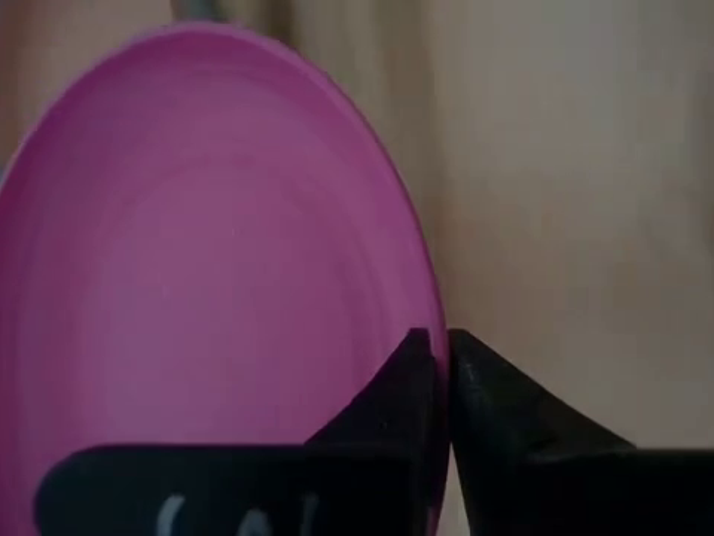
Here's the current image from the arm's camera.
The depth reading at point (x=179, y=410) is 15 cm.
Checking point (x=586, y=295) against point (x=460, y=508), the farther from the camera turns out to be point (x=460, y=508).
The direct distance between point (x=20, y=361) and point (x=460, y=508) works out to 20 cm.
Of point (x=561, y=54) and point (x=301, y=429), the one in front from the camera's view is point (x=301, y=429).
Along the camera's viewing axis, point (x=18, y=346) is 18 cm out.
